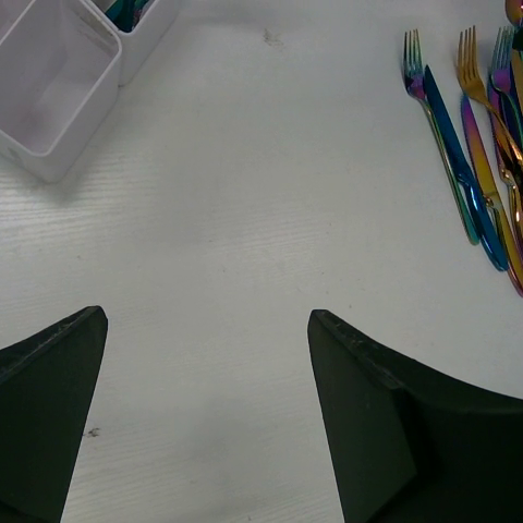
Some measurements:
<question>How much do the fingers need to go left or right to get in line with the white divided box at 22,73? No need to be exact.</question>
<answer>left by 12 centimetres</answer>
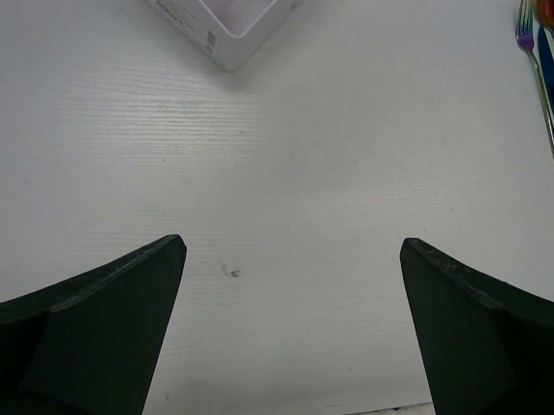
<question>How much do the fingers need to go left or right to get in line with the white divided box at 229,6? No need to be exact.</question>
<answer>left by 7 centimetres</answer>
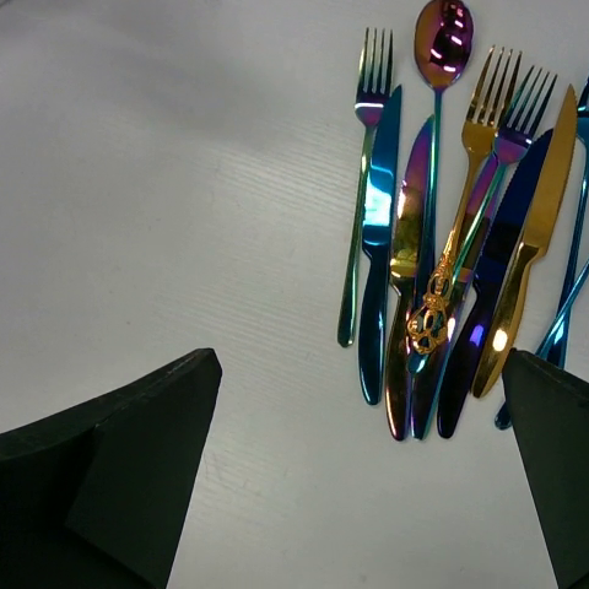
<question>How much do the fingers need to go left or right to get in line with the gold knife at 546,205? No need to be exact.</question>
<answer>right by 12 centimetres</answer>
